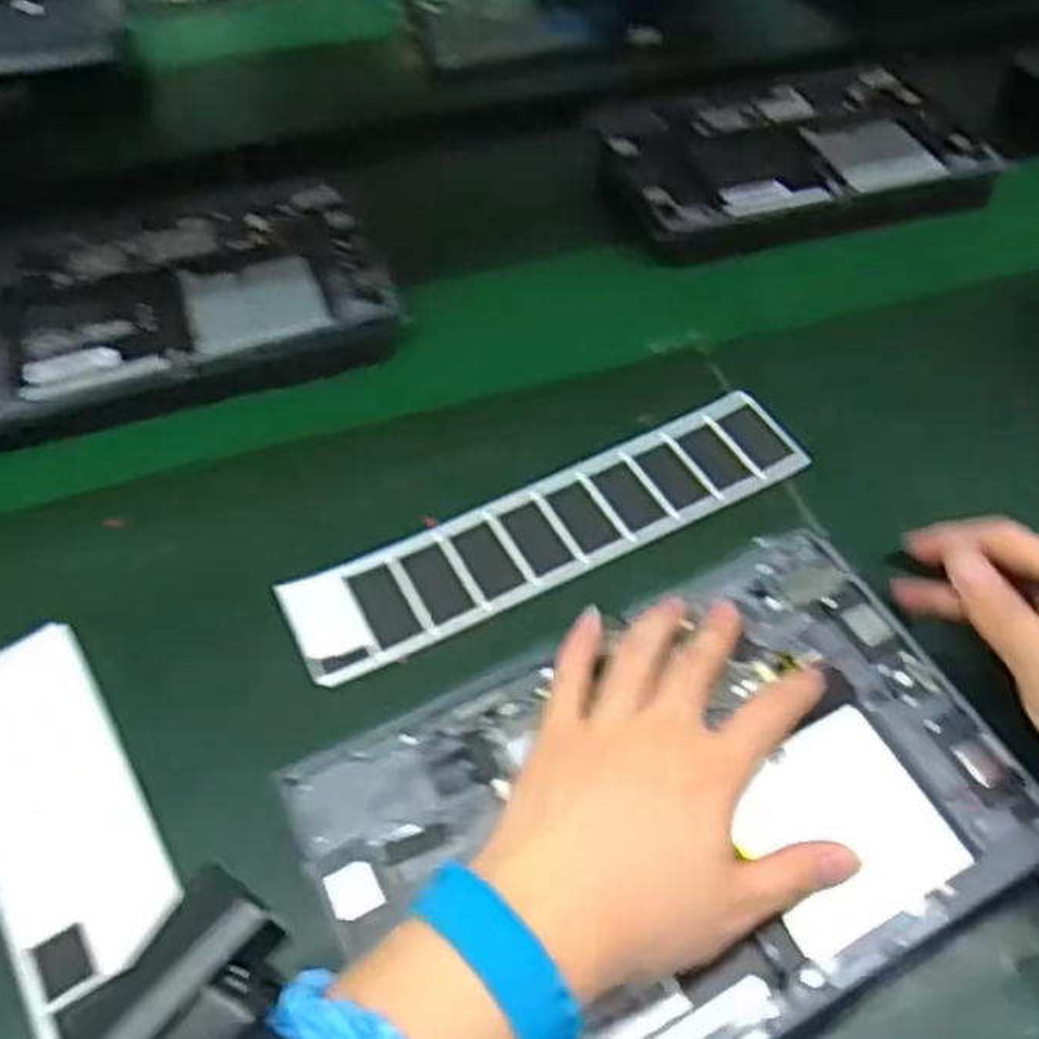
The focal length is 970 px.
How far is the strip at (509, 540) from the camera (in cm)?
48.8
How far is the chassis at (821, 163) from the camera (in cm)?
69.0
